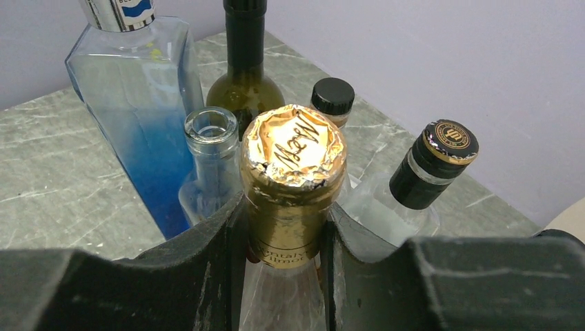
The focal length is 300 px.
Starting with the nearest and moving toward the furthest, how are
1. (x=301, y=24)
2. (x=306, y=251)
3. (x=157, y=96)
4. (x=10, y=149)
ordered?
(x=306, y=251) → (x=157, y=96) → (x=10, y=149) → (x=301, y=24)

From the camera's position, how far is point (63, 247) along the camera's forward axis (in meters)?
0.361

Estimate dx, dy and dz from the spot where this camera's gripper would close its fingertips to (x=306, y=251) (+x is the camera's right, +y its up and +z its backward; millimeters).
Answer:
(9, -18, 23)

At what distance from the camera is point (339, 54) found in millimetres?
590

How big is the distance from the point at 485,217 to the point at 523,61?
228mm

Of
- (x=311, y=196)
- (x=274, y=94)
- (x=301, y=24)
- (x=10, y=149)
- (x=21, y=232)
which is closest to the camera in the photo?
(x=311, y=196)

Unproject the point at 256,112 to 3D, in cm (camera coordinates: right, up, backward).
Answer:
(-3.6, 4.4, -25.6)

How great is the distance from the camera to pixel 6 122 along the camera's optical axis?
46.1 centimetres

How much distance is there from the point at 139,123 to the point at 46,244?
0.974 feet

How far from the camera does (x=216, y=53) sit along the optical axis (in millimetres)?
627

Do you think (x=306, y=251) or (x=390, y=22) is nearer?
(x=306, y=251)

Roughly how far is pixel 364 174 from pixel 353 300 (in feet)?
1.404

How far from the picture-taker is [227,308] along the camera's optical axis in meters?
0.093

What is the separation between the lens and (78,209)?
0.392 metres

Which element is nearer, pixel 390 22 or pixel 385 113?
pixel 390 22

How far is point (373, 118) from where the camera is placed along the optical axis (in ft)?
1.843

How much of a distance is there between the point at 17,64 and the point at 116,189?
27.8cm

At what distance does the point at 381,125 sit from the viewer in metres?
0.556

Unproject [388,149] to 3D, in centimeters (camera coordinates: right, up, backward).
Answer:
(15.8, 2.6, -52.1)

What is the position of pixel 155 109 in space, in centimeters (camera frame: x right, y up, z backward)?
(-8.7, 3.3, -18.2)

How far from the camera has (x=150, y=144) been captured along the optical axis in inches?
7.99

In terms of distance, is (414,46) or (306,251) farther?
(414,46)

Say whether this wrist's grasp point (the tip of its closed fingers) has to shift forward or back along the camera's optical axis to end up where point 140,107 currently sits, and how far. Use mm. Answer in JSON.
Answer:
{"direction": "forward", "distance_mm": 30}

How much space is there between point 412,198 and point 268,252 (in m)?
0.098

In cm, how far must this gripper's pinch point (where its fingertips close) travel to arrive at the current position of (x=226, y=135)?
5.4

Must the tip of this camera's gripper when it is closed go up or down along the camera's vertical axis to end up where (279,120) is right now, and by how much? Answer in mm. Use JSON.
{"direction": "up", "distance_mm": 33}

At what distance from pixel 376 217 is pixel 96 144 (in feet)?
1.462
